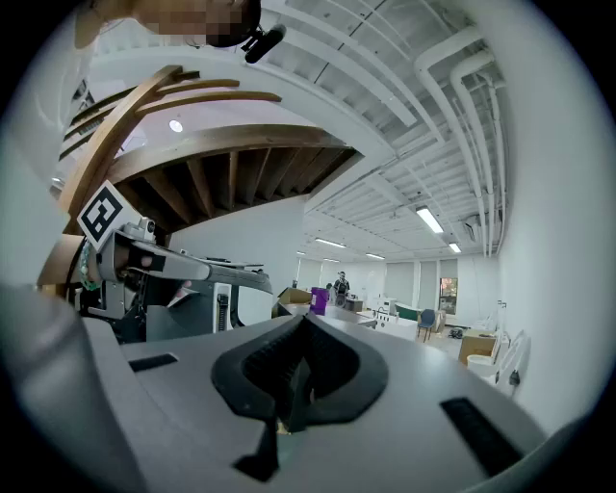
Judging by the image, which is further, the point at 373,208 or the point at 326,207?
the point at 326,207

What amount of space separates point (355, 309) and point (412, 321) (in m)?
2.099

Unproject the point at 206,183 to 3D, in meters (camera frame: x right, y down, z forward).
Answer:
(-0.949, -0.550, 1.117)

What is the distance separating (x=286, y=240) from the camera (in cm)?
225.9

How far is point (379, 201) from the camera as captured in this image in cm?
253.7

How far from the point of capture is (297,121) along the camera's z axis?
0.987 meters

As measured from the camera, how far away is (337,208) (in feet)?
10.161

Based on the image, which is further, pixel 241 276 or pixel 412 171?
pixel 412 171

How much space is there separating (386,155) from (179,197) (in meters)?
2.086

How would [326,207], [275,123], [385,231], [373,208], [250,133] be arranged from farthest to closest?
[385,231] → [326,207] → [373,208] → [275,123] → [250,133]

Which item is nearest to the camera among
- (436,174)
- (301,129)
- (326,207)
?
(301,129)

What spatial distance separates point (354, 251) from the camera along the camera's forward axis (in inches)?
212.66

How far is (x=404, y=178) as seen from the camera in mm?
1808

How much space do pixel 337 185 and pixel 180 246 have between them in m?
2.235

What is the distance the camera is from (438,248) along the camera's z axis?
3941 millimetres

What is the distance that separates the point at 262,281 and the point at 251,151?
965 millimetres

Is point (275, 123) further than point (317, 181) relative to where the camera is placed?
No

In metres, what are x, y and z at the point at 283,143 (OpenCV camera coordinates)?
(-0.187, -0.711, 0.914)

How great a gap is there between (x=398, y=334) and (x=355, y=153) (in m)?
3.643

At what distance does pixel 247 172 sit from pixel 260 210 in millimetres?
836

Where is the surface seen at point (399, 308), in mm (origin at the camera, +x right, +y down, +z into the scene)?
(3395, 2466, 4670)

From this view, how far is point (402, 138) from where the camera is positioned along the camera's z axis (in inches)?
41.56

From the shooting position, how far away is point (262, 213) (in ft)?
6.740
